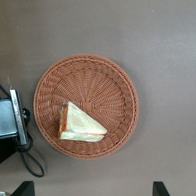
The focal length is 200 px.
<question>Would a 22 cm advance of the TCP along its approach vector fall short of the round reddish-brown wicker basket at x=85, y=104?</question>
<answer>Yes</answer>
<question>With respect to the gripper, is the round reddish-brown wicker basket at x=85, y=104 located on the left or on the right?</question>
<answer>For the round reddish-brown wicker basket at x=85, y=104, it's left.</answer>
